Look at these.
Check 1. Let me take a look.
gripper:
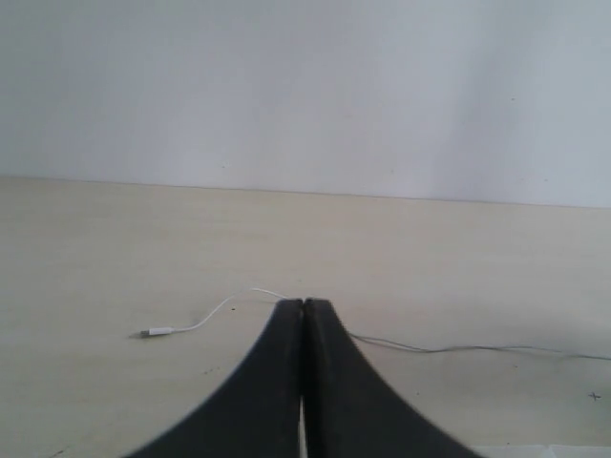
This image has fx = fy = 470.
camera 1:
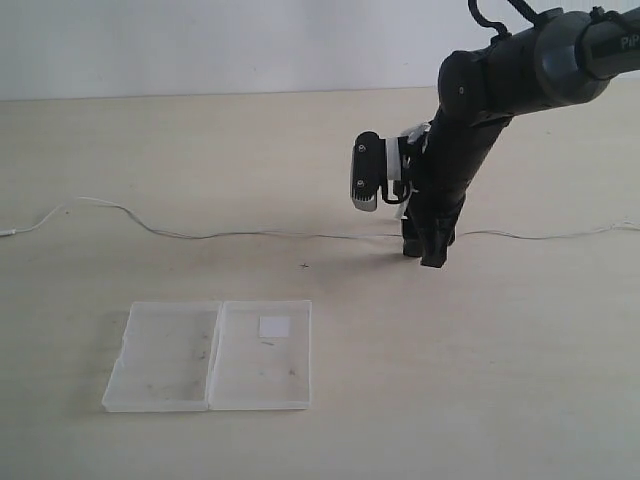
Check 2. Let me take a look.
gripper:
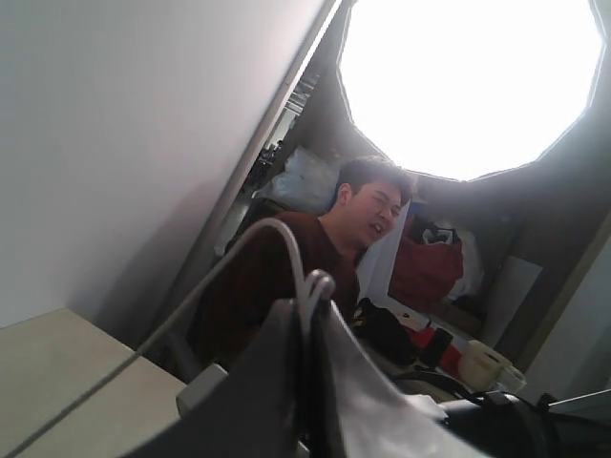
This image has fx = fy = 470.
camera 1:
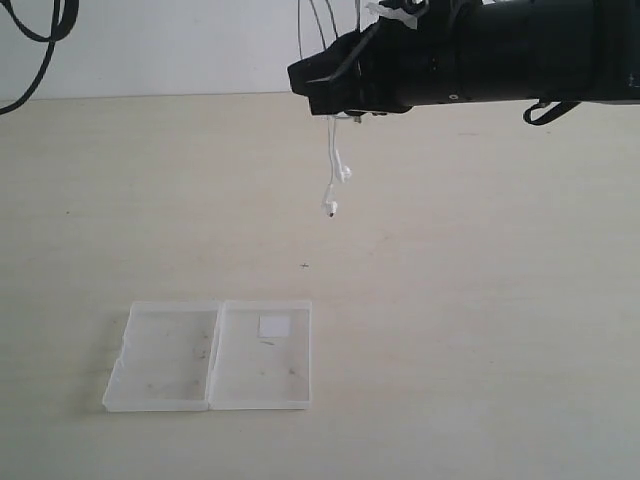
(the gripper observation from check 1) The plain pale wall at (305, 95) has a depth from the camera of 660 mm.
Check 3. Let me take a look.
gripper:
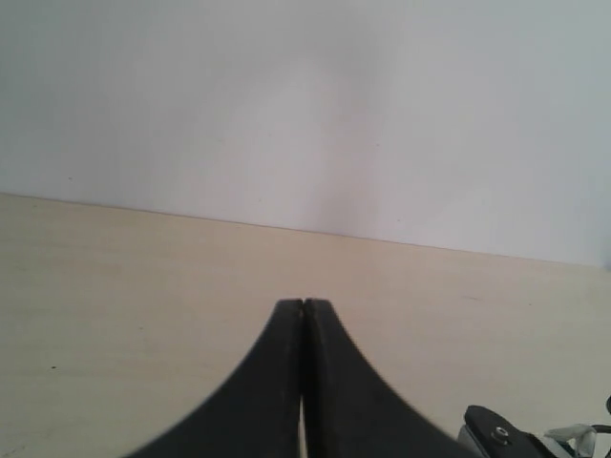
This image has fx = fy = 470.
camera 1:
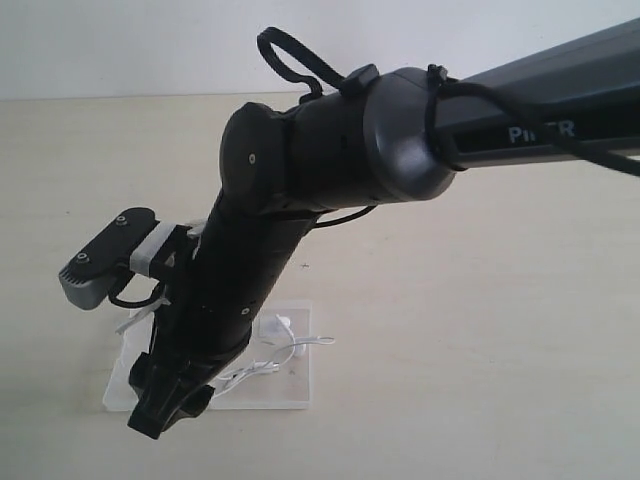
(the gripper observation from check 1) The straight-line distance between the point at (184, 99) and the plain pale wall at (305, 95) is 168 mm.
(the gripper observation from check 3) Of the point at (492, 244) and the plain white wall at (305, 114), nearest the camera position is the plain white wall at (305, 114).
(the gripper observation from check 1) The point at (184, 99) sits 653 mm from the camera.
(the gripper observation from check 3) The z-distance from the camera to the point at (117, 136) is 601 mm.
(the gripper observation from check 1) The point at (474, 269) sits 563 mm from the camera.
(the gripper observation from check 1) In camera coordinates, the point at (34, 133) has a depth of 664 mm.
